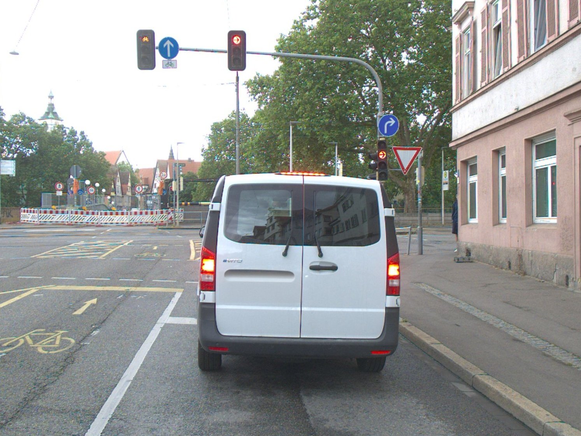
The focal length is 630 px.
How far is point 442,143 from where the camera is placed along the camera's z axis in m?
50.9

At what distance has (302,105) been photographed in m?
42.5

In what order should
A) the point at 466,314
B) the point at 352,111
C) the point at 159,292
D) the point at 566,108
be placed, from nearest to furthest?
the point at 466,314
the point at 159,292
the point at 566,108
the point at 352,111

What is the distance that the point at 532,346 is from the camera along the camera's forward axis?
7.37 metres

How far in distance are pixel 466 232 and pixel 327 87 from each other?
24.7 meters

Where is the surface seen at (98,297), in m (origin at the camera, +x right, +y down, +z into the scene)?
(-3.28, 1.30, 10.60)

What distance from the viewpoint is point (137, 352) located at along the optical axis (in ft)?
22.4

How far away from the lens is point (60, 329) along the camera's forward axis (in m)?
8.00

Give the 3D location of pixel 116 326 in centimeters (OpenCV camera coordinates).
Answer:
(-231, 137, 829)

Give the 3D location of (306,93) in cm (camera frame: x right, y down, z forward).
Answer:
(116, -858, 4564)

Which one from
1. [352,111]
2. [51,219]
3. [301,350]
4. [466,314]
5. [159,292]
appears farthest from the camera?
[51,219]

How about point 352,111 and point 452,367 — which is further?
point 352,111

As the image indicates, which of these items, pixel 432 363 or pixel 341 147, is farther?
pixel 341 147

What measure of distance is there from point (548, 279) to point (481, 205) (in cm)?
459

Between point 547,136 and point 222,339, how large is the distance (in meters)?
10.5

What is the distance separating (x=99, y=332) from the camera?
7924 mm

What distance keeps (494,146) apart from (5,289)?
12.0 metres

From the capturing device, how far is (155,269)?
15.4m

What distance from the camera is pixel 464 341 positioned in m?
7.37

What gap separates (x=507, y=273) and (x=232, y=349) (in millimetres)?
10520

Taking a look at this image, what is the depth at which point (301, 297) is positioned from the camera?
5450 mm

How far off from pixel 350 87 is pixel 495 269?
1217 inches

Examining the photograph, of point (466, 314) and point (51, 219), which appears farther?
point (51, 219)
